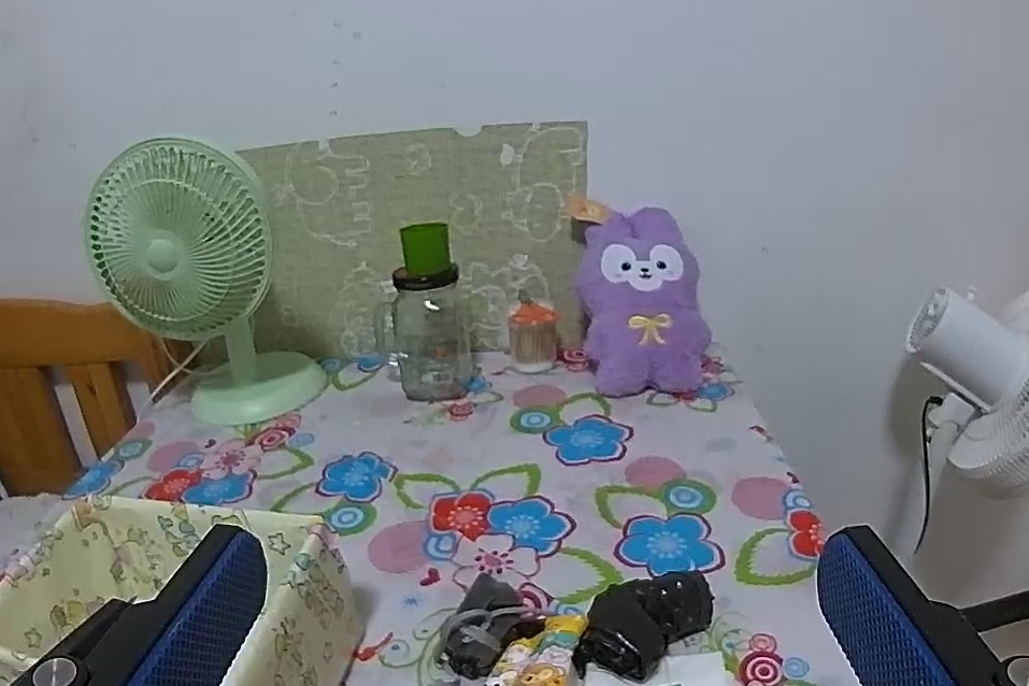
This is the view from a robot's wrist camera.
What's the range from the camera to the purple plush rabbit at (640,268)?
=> The camera is 0.717 meters from the purple plush rabbit at (640,268).
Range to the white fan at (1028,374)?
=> Somewhere near 0.635 meters.
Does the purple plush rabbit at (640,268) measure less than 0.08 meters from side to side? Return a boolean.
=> false
